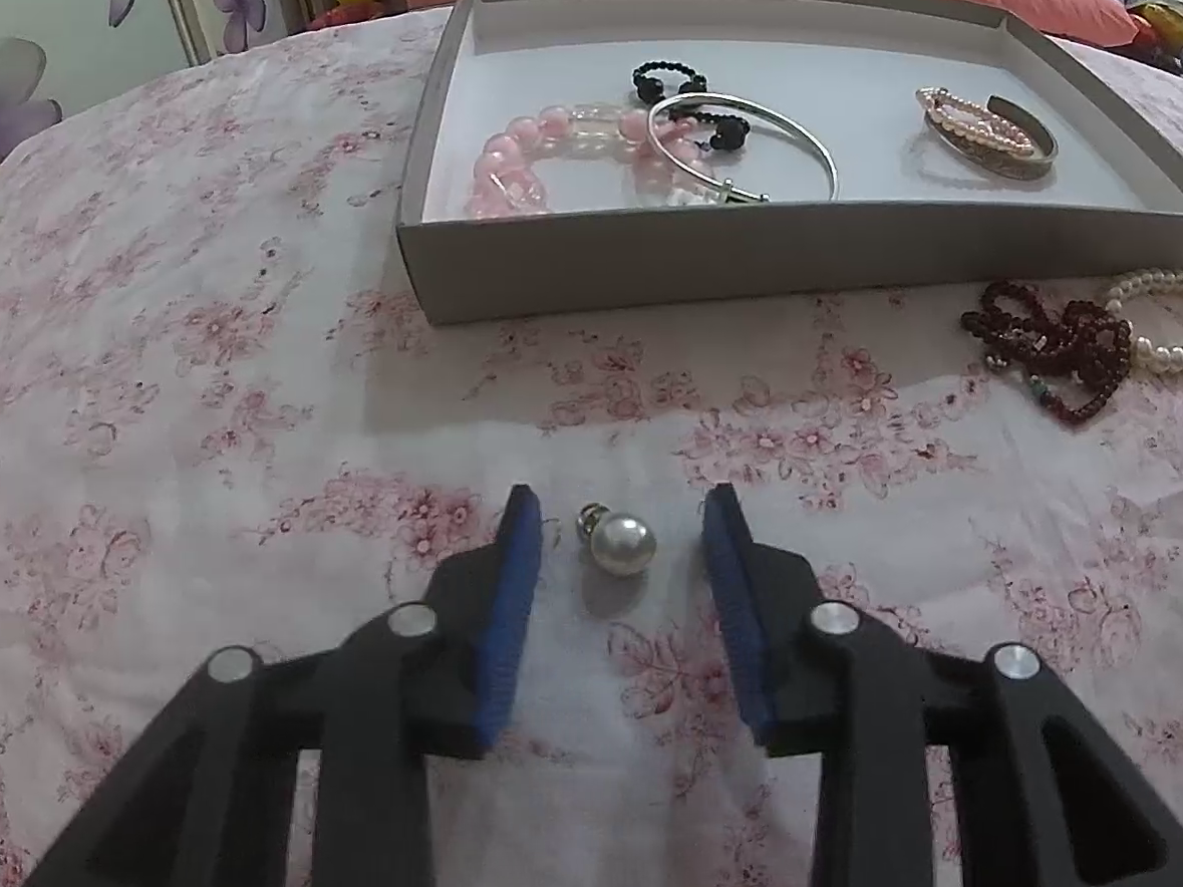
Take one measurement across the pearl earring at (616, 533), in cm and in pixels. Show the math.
Real size: about 1.2 cm
Endpoints: (600, 567), (627, 513)
Size in pixels = sqrt((627 - 600)^2 + (567 - 513)^2) = 60 px
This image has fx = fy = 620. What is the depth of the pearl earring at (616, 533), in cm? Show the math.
Depth = focal length * real size / size in pixels = 620 * 1.2 / 60 = 12.4 cm
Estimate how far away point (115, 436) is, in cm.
13.6
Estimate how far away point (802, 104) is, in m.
0.24
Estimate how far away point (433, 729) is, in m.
0.06
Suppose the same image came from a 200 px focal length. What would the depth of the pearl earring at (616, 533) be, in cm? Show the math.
Depth = focal length * real size / size in pixels = 200 * 1.2 / 60 = 4.0 cm
